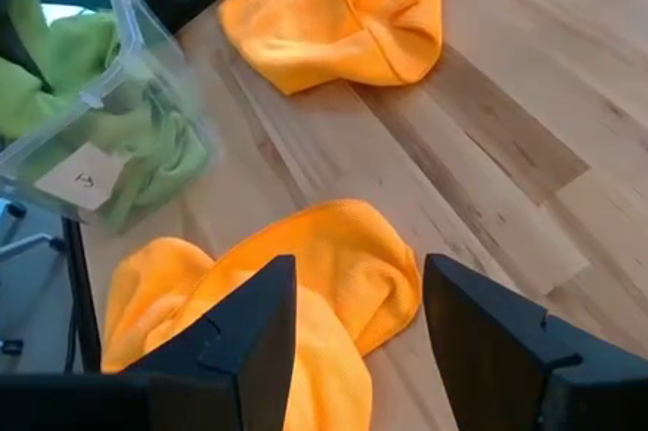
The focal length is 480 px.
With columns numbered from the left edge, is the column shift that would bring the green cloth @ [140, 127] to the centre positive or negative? Positive
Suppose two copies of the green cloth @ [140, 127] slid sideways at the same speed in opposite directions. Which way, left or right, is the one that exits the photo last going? Right
